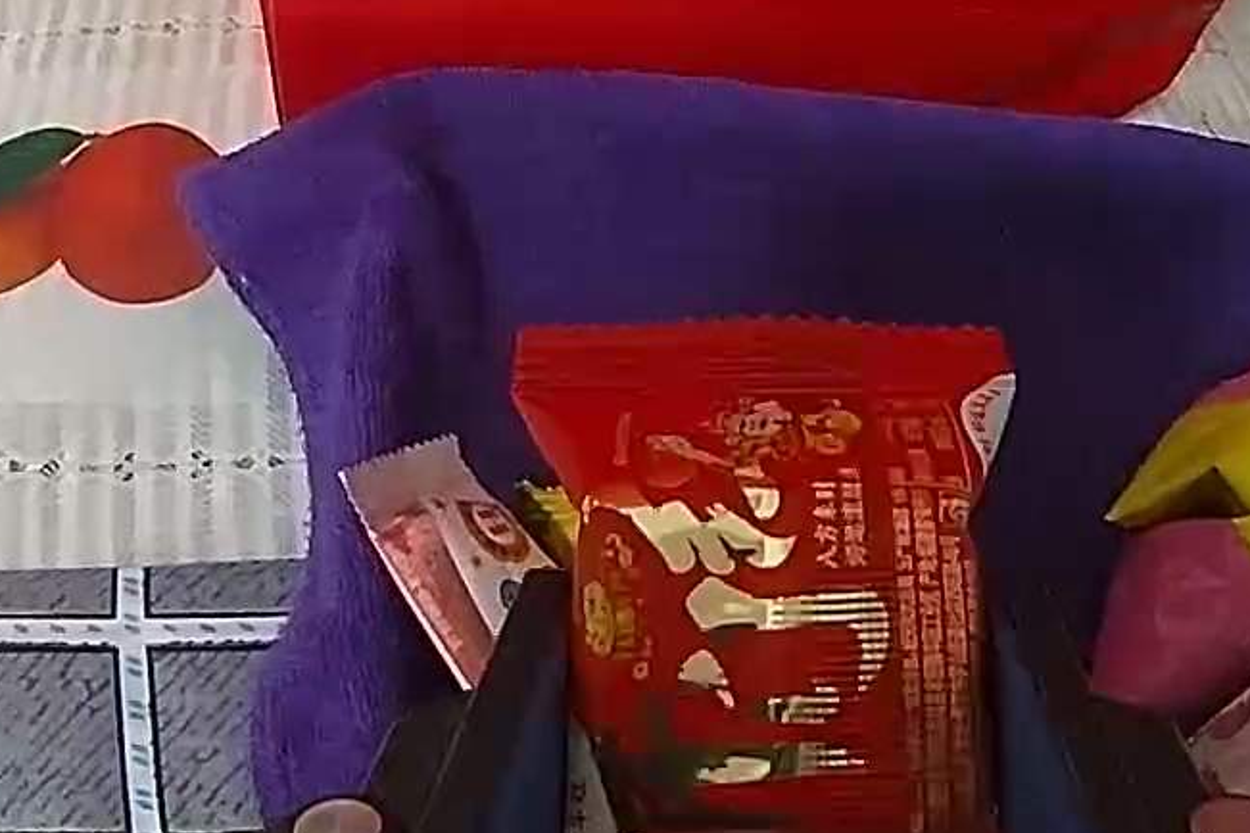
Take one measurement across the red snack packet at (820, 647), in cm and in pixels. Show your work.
True size ≈ 3.9 cm
Opposite edges: (570, 656), (979, 642)
Size in the image = √((979 - 570)² + (656 - 642)²) = 409 px
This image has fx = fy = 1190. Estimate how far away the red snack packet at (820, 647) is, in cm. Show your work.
Depth = focal length · true size / size in the image = 1190 · 3.9 / 409 = 11.3 cm
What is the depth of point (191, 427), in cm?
20.7
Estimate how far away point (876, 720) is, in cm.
10.7
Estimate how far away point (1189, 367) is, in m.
0.27
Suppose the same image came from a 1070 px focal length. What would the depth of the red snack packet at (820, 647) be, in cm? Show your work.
Depth = focal length · true size / size in the image = 1070 · 3.9 / 409 = 10.2 cm
